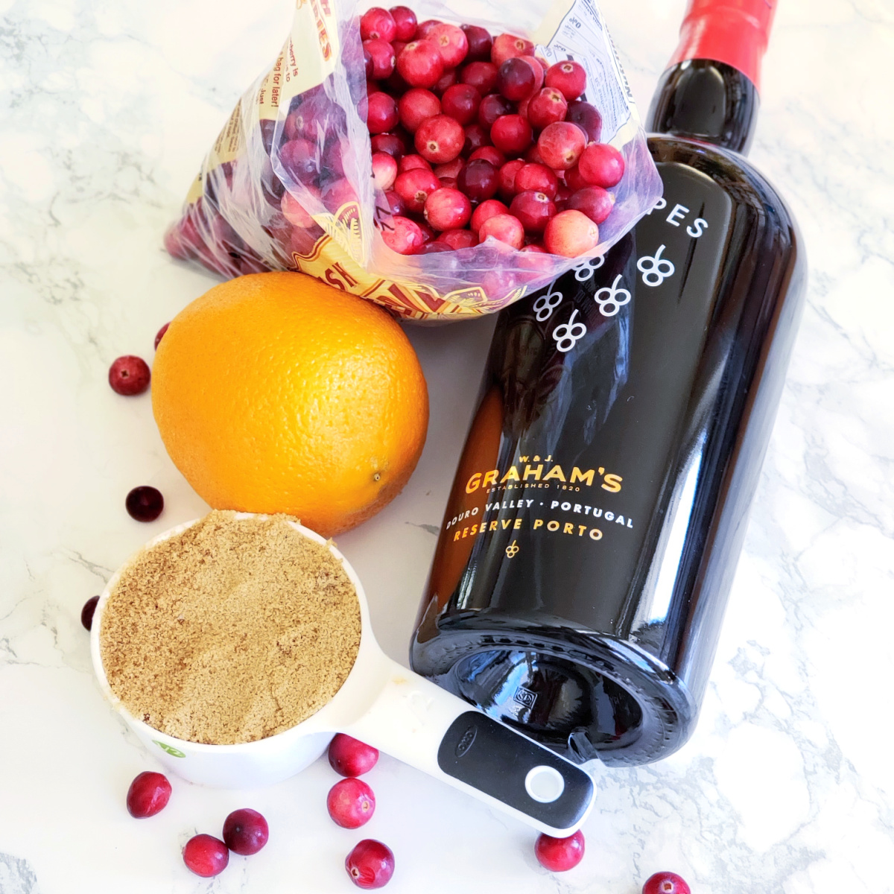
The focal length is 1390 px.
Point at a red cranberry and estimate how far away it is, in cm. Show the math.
Position in the image: (571, 234)
Edge pixels: (544, 237), (598, 231)
Apparent span = sqrt((598 - 544)^2 + (237 - 231)^2) = 54 px
True span ≈ 1.7 cm
Distance from the camera = focal length * true span / apparent span = 1390 * 1.7 / 54 = 43.8 cm
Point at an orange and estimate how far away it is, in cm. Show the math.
Position in the image: (289, 401)
Edge pixels: (160, 343), (417, 457)
Apparent span = sqrt((417 - 160)^2 + (457 - 343)^2) = 281 px
True span ≈ 8.9 cm
Distance from the camera = focal length * true span / apparent span = 1390 * 8.9 / 281 = 44.0 cm
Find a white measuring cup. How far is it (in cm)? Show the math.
Position in the image: (384, 728)
Edge pixels: (94, 667), (591, 781)
Apparent span = sqrt((591 - 94)^2 + (781 - 667)^2) = 510 px
True span ≈ 15.6 cm
Distance from the camera = focal length * true span / apparent span = 1390 * 15.6 / 510 = 42.5 cm
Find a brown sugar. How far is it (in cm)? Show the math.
Position in the image: (229, 629)
Edge pixels: (103, 663), (357, 597)
Apparent span = sqrt((357 - 103)^2 + (663 - 597)^2) = 262 px
True span ≈ 8.1 cm
Distance from the camera = focal length * true span / apparent span = 1390 * 8.1 / 262 = 43.0 cm
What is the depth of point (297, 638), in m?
0.43
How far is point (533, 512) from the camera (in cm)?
41.9
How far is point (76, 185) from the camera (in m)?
0.55
